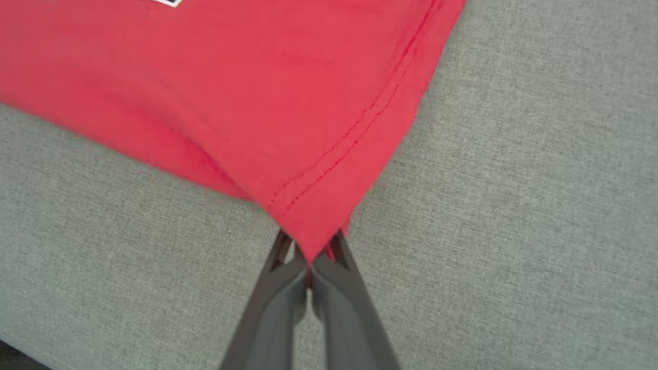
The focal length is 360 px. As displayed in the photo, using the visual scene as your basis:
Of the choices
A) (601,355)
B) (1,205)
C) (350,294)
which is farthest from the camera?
(1,205)

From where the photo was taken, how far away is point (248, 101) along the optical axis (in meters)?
0.167

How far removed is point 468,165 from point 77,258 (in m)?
0.206

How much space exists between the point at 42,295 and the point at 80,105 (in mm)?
105

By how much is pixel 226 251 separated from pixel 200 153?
0.049 meters

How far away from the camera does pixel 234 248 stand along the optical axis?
0.565ft

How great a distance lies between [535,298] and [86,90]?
23.6 cm

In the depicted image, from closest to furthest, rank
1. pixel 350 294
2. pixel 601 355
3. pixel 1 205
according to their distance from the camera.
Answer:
1. pixel 350 294
2. pixel 601 355
3. pixel 1 205

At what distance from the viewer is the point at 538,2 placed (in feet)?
0.653

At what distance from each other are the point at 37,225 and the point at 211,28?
145 millimetres

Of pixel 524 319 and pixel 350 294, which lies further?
pixel 524 319

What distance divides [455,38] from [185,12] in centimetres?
14.4

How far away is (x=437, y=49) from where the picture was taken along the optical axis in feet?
0.593

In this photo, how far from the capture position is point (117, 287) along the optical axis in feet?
0.571

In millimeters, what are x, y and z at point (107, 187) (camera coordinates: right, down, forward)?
(-119, 2, 181)

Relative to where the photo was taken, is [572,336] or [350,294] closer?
[350,294]

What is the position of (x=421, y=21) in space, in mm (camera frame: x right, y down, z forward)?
(45, -80, 178)

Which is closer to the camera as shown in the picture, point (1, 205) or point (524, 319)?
point (524, 319)

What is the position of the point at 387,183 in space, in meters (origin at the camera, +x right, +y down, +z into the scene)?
(0.028, -0.001, 0.176)

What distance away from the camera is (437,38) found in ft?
0.591

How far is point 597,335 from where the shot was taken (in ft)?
0.528

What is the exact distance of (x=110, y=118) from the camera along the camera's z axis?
17.0 cm

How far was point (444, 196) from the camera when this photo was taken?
0.570 feet
